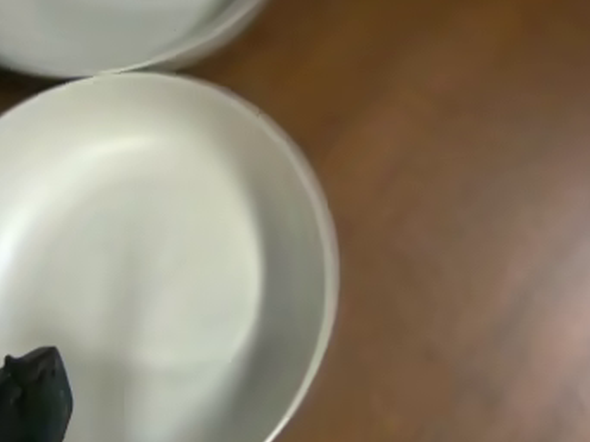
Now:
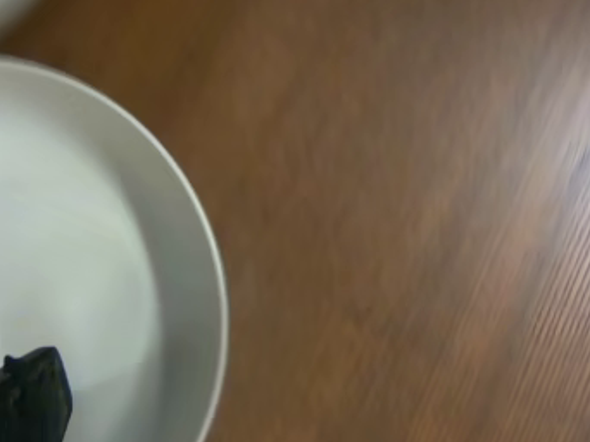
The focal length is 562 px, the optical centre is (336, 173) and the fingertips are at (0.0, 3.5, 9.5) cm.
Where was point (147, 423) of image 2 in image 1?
[222, 415]
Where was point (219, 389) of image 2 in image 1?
[303, 393]
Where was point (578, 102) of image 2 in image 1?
out of view
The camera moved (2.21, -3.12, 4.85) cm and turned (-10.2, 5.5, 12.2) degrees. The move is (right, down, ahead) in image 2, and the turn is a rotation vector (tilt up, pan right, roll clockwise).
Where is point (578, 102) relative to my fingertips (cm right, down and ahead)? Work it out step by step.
In image 1: out of view, so can't triangulate
Depth by eye ≈ 26.3 cm
Right of the camera = (x − centre x) × depth / focal length = (578 − 336) × 26.3 / 562 = 11.3 cm
Down from the camera = (y − centre y) × depth / focal length = (102 − 173) × 26.3 / 562 = -3.3 cm
Offset = (right, down, depth) − fingertips = (11.3, -3.3, 26.3) − (0.0, 3.5, 9.5) = (11.3, -6.8, 16.8) cm
Would closing now pinch that exact spot? no
